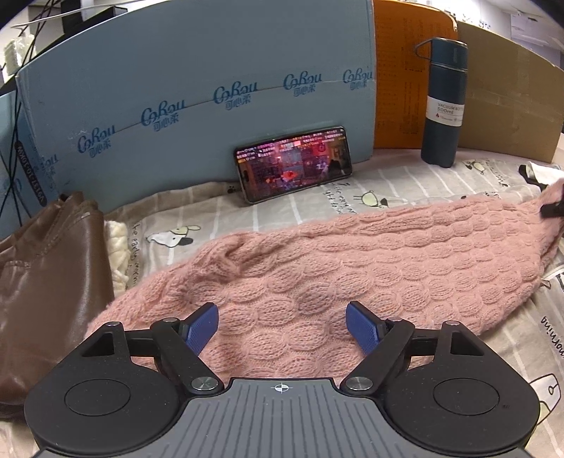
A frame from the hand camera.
<question>Let me know the depth of the pink knit sweater @ (317, 268).</question>
<answer>~0.160 metres.</answer>
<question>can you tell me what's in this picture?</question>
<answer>a pink knit garment lies on a pale cloth with cartoon prints, with black gripper parts with blue tips in front and a phone, a dark bottle and some boxes behind it.</answer>
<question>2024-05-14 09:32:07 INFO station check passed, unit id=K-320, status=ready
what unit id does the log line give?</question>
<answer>K-320</answer>
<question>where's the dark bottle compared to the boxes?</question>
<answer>the dark bottle is standing in front of the orange and brown boxes.</answer>
<question>Report the depth value at the bedsheet @ (388, 183).</question>
<answer>~0.338 metres.</answer>
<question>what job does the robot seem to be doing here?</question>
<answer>it looks like it's handling a pink knit garment, maybe spreading it out or folding it.</answer>
